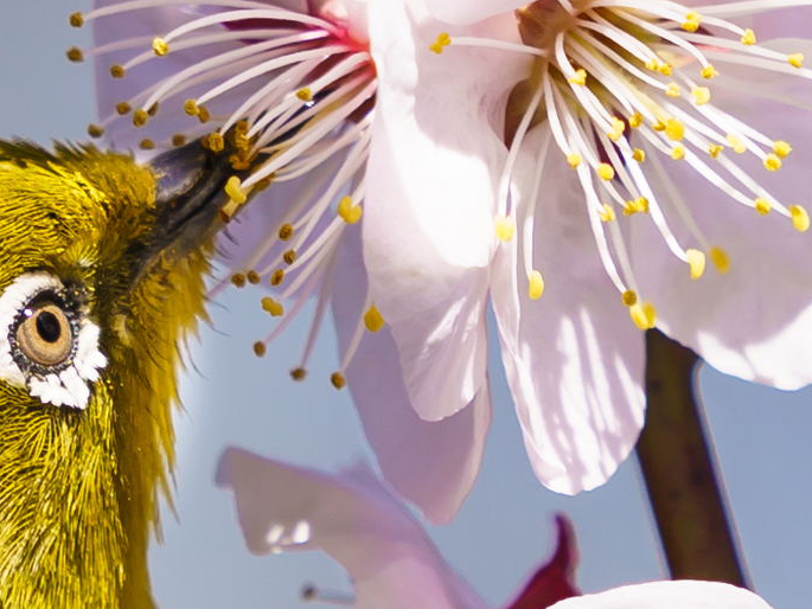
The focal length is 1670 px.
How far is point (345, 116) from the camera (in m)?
0.07
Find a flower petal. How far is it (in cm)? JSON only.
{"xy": [429, 177], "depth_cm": 5.9}
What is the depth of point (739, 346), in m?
0.07
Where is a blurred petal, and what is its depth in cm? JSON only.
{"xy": [391, 412], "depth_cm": 7.0}
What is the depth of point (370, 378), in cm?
7.0
